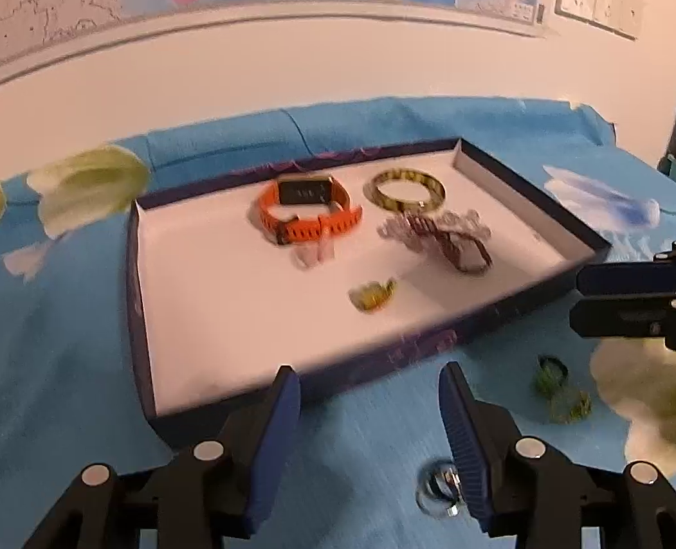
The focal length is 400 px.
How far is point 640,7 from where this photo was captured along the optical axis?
1.363 feet

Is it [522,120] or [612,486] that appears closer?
[612,486]

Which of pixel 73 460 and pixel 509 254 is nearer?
pixel 73 460

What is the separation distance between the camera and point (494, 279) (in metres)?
0.25

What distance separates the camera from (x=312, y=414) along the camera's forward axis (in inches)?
6.92

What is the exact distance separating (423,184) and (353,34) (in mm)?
173

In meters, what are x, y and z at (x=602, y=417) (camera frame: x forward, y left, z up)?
(0.166, -0.139, -0.077)

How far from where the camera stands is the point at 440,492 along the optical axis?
0.477 ft

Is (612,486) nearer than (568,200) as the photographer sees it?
Yes

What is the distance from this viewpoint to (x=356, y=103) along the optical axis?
15.22 inches

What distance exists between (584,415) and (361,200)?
8.85 inches

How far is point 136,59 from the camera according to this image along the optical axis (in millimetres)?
280

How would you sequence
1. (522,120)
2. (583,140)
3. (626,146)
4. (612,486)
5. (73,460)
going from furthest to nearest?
(626,146)
(583,140)
(522,120)
(73,460)
(612,486)

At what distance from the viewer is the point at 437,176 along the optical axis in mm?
350

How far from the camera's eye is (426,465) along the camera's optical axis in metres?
0.16

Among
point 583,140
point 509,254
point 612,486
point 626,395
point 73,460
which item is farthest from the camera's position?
point 583,140

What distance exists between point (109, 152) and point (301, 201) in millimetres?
191

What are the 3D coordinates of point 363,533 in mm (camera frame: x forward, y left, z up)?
(133, -8, -103)

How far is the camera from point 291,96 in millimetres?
363

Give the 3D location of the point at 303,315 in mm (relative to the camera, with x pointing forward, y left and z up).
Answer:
(221, 20, -23)

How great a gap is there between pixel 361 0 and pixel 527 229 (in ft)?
0.89

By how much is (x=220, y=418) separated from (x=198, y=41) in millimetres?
312

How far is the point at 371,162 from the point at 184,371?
9.06 inches
